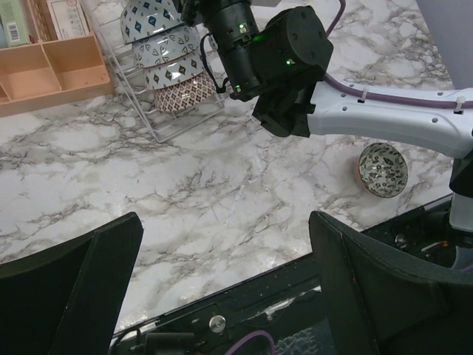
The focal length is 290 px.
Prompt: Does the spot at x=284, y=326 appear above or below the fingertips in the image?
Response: below

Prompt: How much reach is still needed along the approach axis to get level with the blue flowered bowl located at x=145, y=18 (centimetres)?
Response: 35.0 cm

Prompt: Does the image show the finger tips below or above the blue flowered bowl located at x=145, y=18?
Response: below

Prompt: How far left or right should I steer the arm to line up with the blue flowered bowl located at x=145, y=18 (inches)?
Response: 4.7 in left

